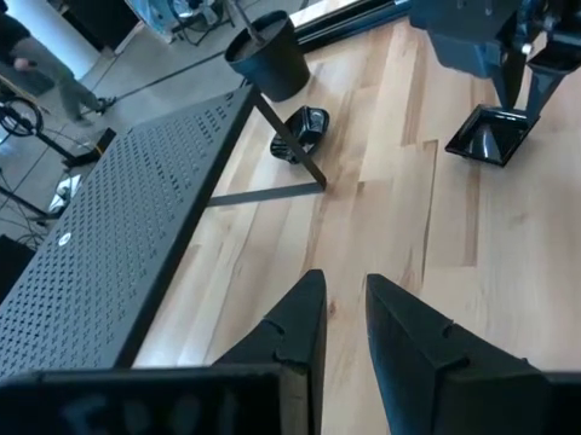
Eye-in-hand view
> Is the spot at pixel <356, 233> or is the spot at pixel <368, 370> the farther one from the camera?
the spot at pixel <356, 233>
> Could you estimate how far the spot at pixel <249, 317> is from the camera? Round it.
0.42 metres
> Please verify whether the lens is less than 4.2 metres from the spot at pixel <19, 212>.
yes
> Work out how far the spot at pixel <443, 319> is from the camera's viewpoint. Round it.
0.08 metres
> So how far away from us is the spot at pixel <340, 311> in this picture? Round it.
0.36 metres
